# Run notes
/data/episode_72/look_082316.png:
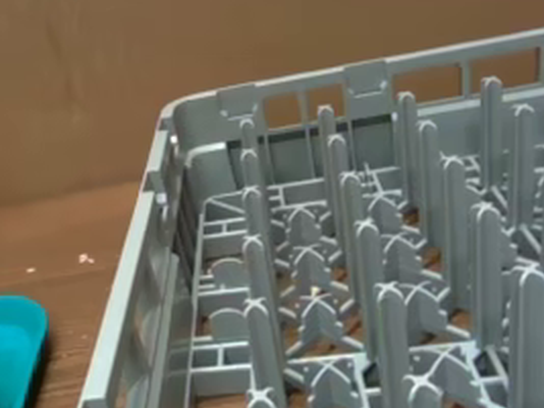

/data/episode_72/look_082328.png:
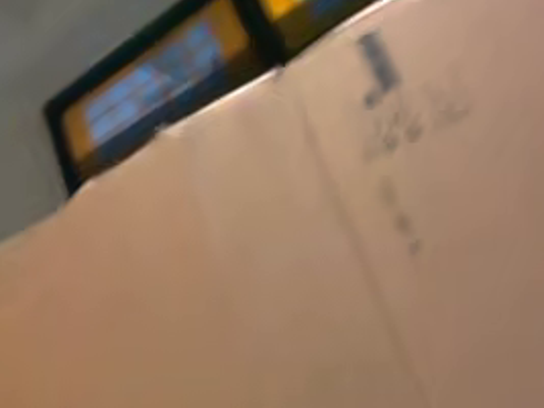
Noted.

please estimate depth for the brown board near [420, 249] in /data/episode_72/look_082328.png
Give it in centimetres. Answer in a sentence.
The image puts the brown board near [420, 249] in /data/episode_72/look_082328.png at a depth of 65.2 cm.
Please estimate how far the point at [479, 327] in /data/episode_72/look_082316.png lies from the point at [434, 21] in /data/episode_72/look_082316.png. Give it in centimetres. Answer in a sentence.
The direct distance between the point at [479, 327] in /data/episode_72/look_082316.png and the point at [434, 21] in /data/episode_72/look_082316.png works out to 31.6 cm.
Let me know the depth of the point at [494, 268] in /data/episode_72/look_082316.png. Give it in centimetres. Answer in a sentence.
Looking through the camera, the point at [494, 268] in /data/episode_72/look_082316.png is about 34.4 cm away.
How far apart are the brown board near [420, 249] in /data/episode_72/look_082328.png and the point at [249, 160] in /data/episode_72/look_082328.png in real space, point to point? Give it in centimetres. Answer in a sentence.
Measured point to point, the brown board near [420, 249] in /data/episode_72/look_082328.png and the point at [249, 160] in /data/episode_72/look_082328.png are 20.4 cm apart.
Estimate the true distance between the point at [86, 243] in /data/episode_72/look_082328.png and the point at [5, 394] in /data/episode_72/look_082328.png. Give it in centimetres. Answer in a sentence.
Between the point at [86, 243] in /data/episode_72/look_082328.png and the point at [5, 394] in /data/episode_72/look_082328.png, the distance is 25.9 cm.
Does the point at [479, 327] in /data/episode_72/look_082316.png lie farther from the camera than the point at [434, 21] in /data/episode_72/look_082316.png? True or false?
false
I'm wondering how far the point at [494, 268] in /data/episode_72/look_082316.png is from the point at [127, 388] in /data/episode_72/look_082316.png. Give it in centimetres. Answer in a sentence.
The point at [494, 268] in /data/episode_72/look_082316.png lies at a distance from the point at [127, 388] in /data/episode_72/look_082316.png of about 18.6 cm.
